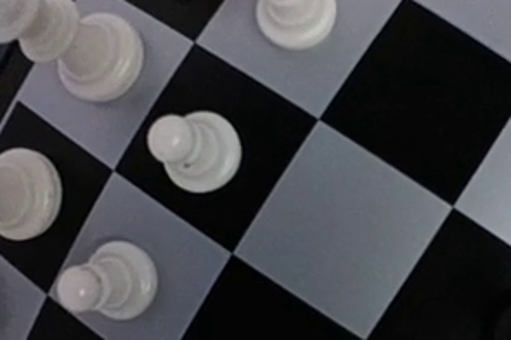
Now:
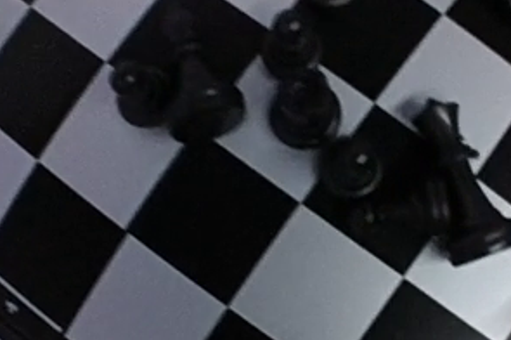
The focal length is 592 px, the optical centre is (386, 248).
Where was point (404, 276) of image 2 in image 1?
out of view
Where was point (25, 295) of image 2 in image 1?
out of view
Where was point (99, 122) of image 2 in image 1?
out of view
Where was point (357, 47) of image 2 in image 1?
out of view
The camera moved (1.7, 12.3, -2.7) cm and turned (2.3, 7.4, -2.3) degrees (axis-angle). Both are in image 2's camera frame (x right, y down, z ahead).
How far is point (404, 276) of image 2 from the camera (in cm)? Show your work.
Match in image 1: out of view, so can't triangulate
Depth by eye ≈ 14.8 cm
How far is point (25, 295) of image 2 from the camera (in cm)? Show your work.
Match in image 1: out of view, so can't triangulate
Depth by eye ≈ 13.6 cm
